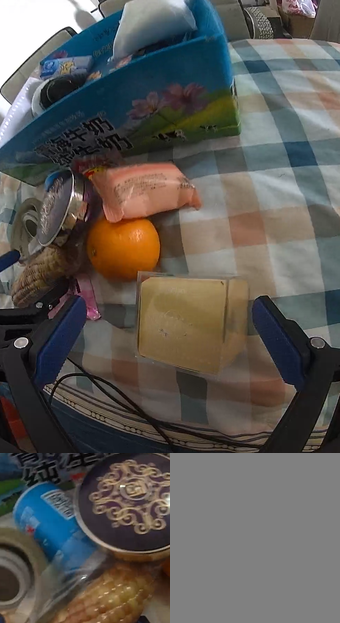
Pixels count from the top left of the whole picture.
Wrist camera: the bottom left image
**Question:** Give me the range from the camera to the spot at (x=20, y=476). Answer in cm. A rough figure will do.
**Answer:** 15cm

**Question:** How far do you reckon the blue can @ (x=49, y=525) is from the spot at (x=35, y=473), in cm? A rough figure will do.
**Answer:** 7cm

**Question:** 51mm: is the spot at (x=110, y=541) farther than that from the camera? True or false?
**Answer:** true

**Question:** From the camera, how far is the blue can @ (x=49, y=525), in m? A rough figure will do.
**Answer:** 0.12m

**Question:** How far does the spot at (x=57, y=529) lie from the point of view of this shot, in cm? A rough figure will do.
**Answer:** 12cm

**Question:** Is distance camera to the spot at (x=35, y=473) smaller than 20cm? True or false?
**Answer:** true

